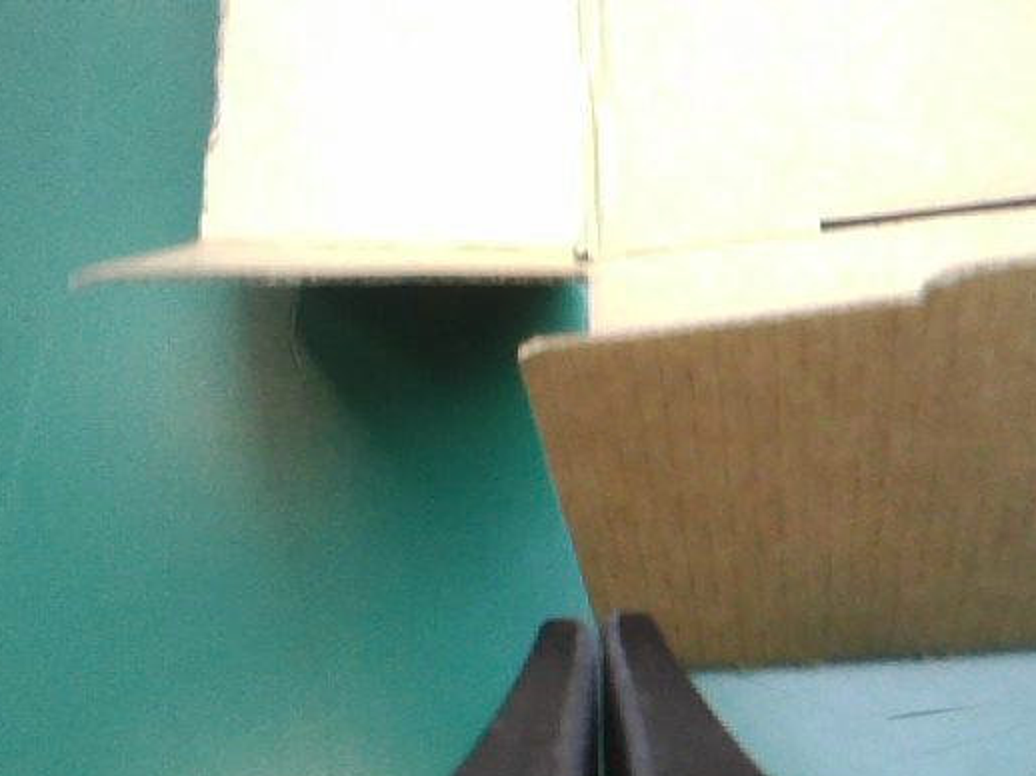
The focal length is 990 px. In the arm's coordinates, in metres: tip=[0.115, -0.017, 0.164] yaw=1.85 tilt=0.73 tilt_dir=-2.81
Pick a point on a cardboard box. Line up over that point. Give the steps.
Cardboard box: pixel (895, 399)
Spot straight below the gripper: (620, 747)
Offset right in the picture ≈ 0.048 m
Offset up in the picture ≈ 0.048 m
Picture right, in the arm's axes = (cos(yaw), sin(yaw)) = (cos(1.85), sin(1.85)) = (-0.276, 0.961)
Picture up, in the arm's axes = (-sin(yaw), cos(yaw)) = (-0.961, -0.276)
Move = offset right × picture right + offset up × picture up = 0.048 × (-0.276, 0.961) + 0.048 × (-0.961, -0.276) = (-0.059, 0.033) m
Goal = tip + move = (0.115, -0.017) + (-0.059, 0.033) = (0.056, 0.016) m
Length of the move = √((-0.059)² + 0.033²) = 0.068 m
Already lined up (within 0.02 m)? 0.068 ≥ 0.02, so no
